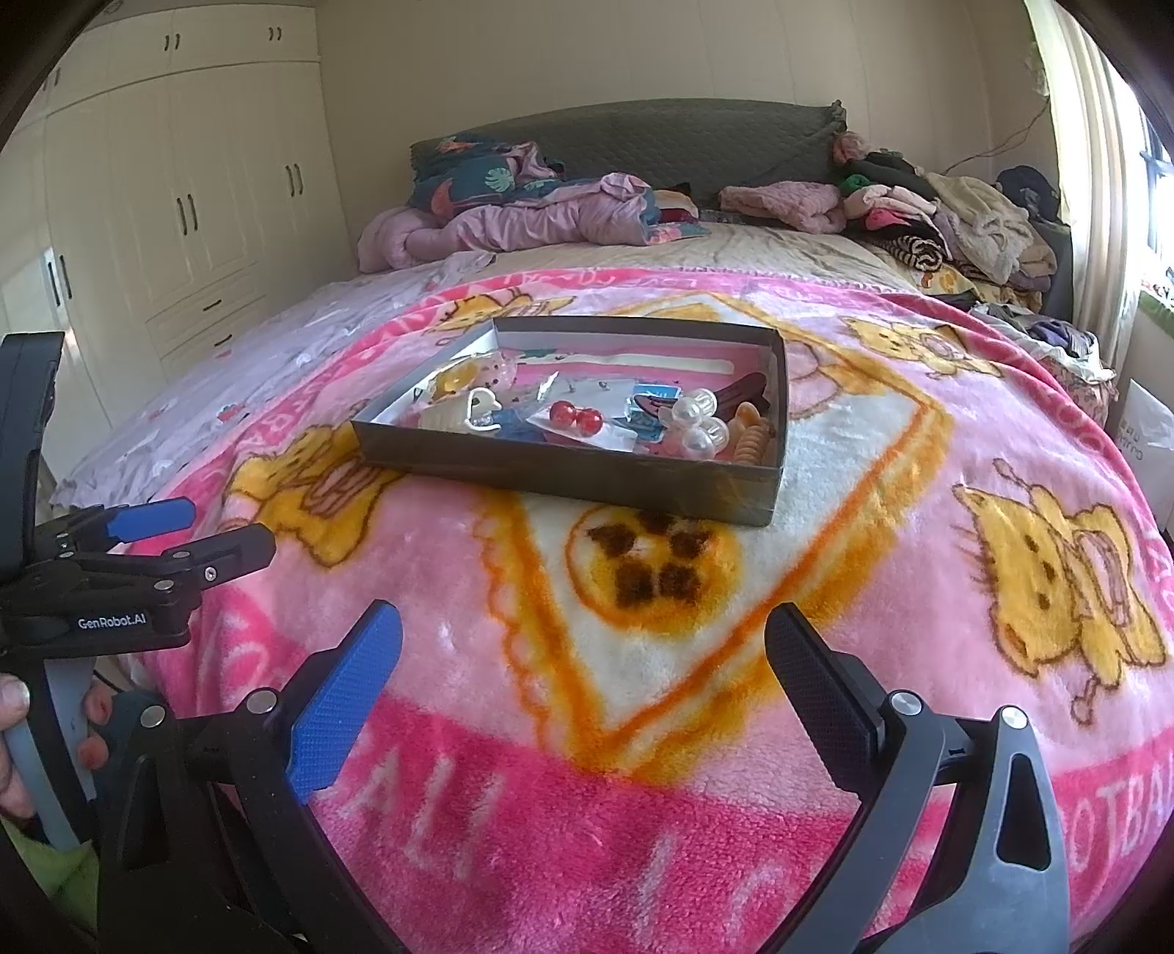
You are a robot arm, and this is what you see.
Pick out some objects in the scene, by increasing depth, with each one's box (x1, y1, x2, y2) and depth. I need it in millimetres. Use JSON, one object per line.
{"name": "black shallow box", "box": [352, 316, 787, 526], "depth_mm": 229}
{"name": "red bead hair tie", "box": [550, 401, 605, 437], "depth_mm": 278}
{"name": "blue plastic packet", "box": [617, 383, 682, 444], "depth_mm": 320}
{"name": "pile of clothes", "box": [832, 131, 949, 273], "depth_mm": 1065}
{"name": "pile of clothes", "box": [357, 135, 707, 273], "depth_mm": 1263}
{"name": "gray headboard", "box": [461, 98, 846, 205], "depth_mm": 1511}

